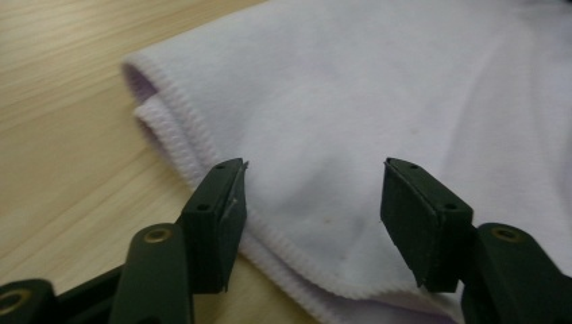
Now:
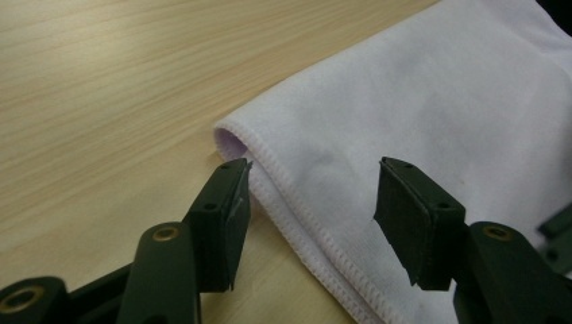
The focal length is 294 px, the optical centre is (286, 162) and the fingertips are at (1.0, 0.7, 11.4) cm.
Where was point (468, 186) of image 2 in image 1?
[421, 136]
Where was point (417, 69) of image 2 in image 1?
[372, 17]
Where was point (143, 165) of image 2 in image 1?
[54, 115]
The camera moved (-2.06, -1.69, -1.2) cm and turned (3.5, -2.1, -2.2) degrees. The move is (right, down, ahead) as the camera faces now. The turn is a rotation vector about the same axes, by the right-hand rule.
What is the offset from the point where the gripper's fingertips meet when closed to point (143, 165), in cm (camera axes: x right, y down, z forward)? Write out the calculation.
Match in image 1: (54, 115)
Lens distortion: small
Without the rotation = (54, 115) rotated by (-3.5, 2.1, 2.2) degrees = (74, 126)
Shift in x = 74 - 143 = -69 px
Pixels from centre = 74 - 286 = -212 px
Depth = (focal length * move right - pixels from centre * move ahead) / shift = (294 * (-2.06) - (-212) * (-1.2)) / (-69) = (-605.64 - 254.4) / (-69) = -860.04 / (-69) = 12.5 cm
Right of the camera = (x - centre x) * depth / focal length = (143 - 286) * 12.5 / 294 = -6.1 cm
Down from the camera = (y - centre y) * depth / focal length = (165 - 162) * 12.5 / 294 = 0.1 cm
From the fingertips = (right, down, depth) - fingertips = (-6.1, 0.1, 12.5) - (1.0, 0.7, 11.4) = (-7.1, -0.6, 1.1) cm
Between the fingers? no
